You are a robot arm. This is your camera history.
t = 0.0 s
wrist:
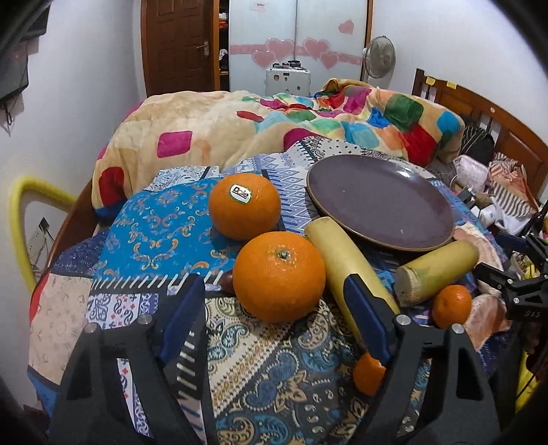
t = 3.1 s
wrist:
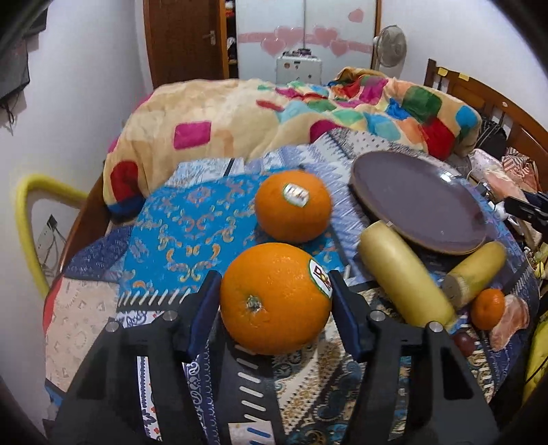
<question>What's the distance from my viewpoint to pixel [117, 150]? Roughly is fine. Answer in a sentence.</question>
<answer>I'd say 43 centimeters.</answer>
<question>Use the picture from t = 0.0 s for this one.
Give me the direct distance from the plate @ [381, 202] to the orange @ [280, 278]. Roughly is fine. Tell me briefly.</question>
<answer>About 18 centimeters.</answer>
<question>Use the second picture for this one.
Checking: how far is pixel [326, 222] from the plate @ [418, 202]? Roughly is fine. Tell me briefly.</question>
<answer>Looks like 14 centimeters.</answer>
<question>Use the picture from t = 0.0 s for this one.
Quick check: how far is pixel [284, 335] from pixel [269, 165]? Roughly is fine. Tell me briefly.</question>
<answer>34 centimeters or so.</answer>
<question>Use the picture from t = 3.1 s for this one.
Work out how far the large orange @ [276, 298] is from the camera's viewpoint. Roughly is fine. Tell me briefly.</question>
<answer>9 centimeters, roughly.</answer>
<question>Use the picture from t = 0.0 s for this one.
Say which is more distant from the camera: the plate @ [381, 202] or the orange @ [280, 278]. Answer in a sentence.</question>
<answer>The plate is deeper.</answer>
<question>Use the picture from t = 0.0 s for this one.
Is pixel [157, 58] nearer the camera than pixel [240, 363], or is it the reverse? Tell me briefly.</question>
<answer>Closer: pixel [240, 363]</answer>
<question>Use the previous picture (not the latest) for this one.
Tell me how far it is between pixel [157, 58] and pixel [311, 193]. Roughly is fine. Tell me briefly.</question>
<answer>Around 275 centimeters.</answer>
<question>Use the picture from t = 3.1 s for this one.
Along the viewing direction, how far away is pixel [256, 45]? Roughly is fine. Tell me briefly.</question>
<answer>About 140 centimeters.</answer>
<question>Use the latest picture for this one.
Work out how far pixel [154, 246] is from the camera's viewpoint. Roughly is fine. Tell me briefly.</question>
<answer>Approximately 19 centimeters.</answer>
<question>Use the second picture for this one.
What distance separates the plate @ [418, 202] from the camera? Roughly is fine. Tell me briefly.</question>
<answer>21 centimeters.</answer>
